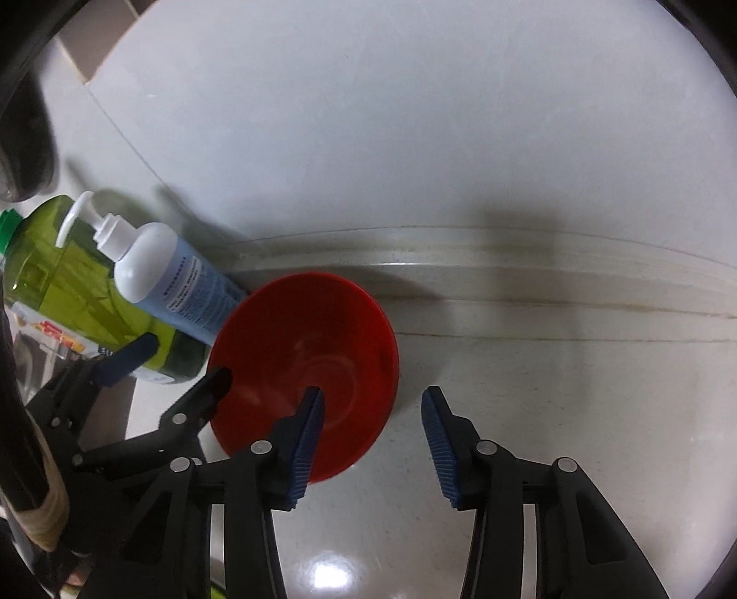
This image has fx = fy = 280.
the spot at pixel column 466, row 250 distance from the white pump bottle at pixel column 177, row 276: 19.3 cm.
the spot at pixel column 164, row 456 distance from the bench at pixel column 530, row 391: 21.0 cm.
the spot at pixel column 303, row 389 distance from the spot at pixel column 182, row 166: 17.8 cm.
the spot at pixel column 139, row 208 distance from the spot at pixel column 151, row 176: 5.1 cm.
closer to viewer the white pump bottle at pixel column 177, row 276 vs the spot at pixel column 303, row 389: The white pump bottle at pixel column 177, row 276.
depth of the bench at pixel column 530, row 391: 16.7 cm.
